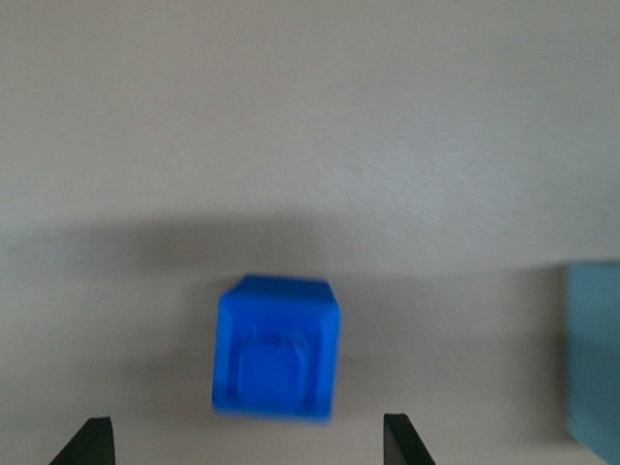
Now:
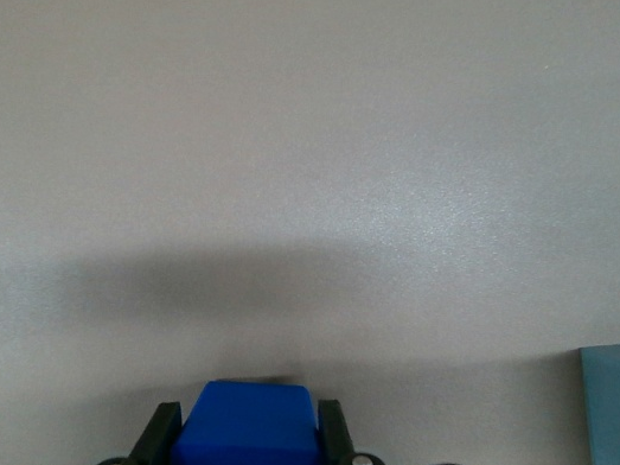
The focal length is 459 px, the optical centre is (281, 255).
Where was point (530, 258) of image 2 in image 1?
[534, 184]
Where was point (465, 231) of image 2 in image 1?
[480, 158]
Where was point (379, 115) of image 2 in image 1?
[414, 52]
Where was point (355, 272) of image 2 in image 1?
[383, 188]
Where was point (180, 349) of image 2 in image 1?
[229, 248]
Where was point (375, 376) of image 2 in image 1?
[394, 278]
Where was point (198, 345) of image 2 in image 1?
[245, 245]
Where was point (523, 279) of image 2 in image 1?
[526, 202]
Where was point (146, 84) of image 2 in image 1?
[208, 11]
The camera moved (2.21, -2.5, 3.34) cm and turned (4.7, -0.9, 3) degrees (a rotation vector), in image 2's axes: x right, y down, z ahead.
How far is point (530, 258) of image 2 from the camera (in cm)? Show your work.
Match in image 1: (534, 184)
Lens distortion: small
Without the rotation = (534, 184) rotated by (-4.7, 0.9, -3) degrees = (538, 208)
Shift in y = 208 − 258 = -50 px
Pixels from centre = 208 − 255 = -47 px
Depth = (focal length × move down − pixels from centre × move ahead) ÷ shift = (459 × (-2.5) − (-47) × 3.34) ÷ (-50) = (-1147.5 − (-156.98)) ÷ (-50) = -990.52 ÷ (-50) = 19.8 cm
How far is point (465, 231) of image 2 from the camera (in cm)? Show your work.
Match in image 1: (480, 158)
Lens distortion: small
Without the rotation = (480, 158) rotated by (-4.7, 0.9, -3) degrees = (481, 186)
Shift in y = 186 − 231 = -45 px
Pixels from centre = 186 − 255 = -69 px
Depth = (focal length × move down − pixels from centre × move ahead) ÷ shift = (459 × (-2.5) − (-69) × 3.34) ÷ (-45) = (-1147.5 − (-230.46)) ÷ (-45) = -917.04 ÷ (-45) = 20.4 cm
